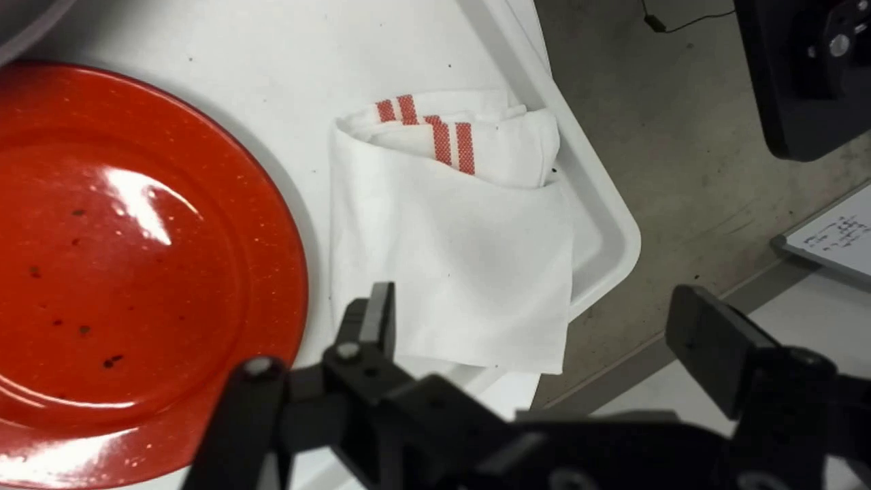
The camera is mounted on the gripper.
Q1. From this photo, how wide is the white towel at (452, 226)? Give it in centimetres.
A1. roughly 16.7 cm

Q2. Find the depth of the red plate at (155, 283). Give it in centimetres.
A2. roughly 31.0 cm

